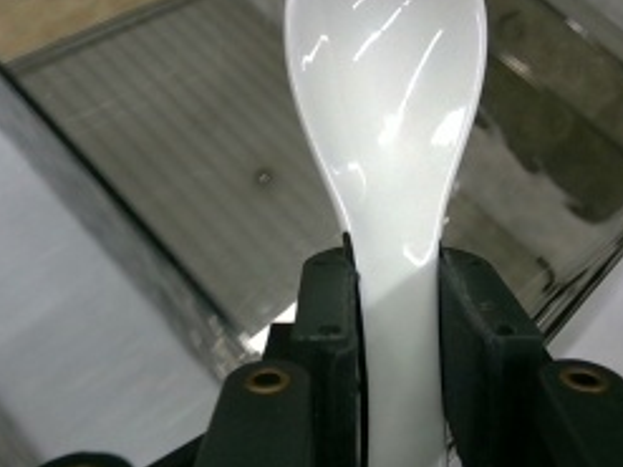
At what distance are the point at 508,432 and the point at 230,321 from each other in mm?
92

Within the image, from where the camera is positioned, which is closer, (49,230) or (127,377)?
(127,377)

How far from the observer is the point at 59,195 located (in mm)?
243

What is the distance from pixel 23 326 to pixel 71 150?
0.085m

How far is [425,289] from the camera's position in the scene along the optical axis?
8.4 centimetres

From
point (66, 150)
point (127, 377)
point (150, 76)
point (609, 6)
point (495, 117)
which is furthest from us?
point (609, 6)

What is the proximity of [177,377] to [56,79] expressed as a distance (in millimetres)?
159

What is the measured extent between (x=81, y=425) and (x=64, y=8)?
198 millimetres

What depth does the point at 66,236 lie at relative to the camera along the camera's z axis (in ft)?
0.769

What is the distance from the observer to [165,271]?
0.165 meters

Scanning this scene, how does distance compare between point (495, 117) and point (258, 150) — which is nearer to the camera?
point (495, 117)

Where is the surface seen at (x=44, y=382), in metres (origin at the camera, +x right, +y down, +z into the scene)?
(-0.097, 0.054, 0.204)

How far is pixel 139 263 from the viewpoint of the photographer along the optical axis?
0.620 feet

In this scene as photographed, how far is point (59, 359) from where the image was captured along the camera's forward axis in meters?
0.208

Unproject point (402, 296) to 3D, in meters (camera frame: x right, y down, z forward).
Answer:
(0.014, 0.010, 0.084)

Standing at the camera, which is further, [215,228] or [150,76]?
[150,76]

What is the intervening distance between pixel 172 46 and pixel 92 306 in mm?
146

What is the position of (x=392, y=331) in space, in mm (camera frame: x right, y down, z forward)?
(13, 15, 84)

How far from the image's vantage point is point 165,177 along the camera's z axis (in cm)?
25.2

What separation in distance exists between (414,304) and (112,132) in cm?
21.5

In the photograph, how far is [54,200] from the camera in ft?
0.794

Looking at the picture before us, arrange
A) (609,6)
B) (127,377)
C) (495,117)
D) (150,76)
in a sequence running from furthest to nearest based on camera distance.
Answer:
(609,6)
(150,76)
(495,117)
(127,377)

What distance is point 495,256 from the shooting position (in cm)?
25.3
